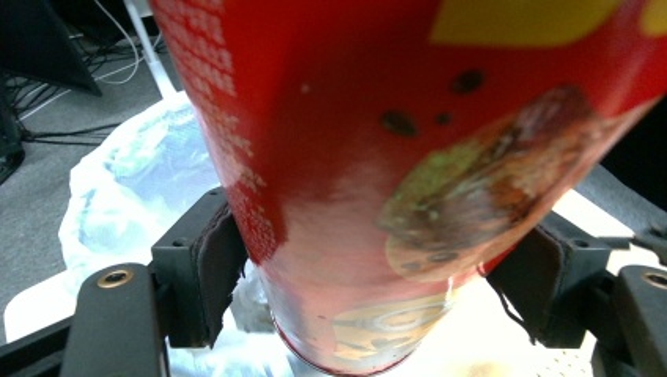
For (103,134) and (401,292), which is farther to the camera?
(103,134)

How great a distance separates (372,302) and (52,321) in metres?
0.522

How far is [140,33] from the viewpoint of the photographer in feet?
5.452

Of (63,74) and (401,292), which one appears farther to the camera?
(63,74)

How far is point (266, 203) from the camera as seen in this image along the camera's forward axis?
52 mm

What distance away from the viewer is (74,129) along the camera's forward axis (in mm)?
1492

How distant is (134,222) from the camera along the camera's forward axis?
234 mm

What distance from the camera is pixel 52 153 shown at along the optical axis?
141.0cm

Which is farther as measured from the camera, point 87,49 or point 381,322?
point 87,49

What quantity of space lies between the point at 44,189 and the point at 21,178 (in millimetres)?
126

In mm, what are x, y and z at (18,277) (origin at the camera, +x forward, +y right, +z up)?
(1095, -1019, -286)

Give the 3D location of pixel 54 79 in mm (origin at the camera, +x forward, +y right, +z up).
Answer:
(1475, -1218, 478)

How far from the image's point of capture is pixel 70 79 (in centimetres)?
144.9

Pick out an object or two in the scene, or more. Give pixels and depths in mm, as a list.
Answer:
- can (378, 181): 42 mm
- bag (134, 197): 245 mm

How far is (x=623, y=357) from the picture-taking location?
0.208ft

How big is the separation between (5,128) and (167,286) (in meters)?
1.822

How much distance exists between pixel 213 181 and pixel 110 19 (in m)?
1.911

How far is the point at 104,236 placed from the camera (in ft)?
0.687
